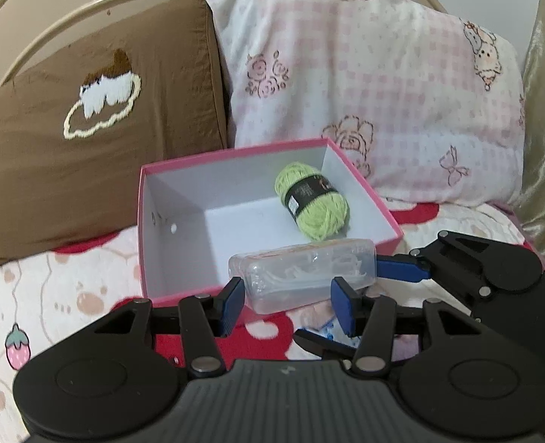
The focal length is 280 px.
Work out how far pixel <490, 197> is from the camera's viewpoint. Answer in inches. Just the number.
17.6

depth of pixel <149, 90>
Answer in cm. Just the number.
34.1

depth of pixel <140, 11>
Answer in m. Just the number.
0.328

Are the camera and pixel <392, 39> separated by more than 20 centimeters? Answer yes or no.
Yes.

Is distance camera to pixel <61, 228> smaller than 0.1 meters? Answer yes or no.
No.

